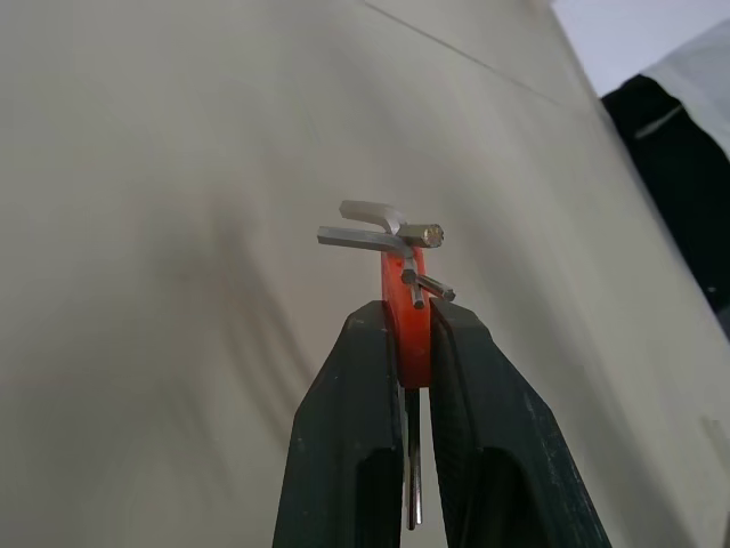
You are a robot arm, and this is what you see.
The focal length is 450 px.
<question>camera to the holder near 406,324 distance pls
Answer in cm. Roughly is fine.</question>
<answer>8</answer>
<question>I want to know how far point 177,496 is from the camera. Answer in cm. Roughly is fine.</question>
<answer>10</answer>
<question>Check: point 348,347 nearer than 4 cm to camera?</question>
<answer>No.</answer>
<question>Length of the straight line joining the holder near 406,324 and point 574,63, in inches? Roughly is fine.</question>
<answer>31</answer>
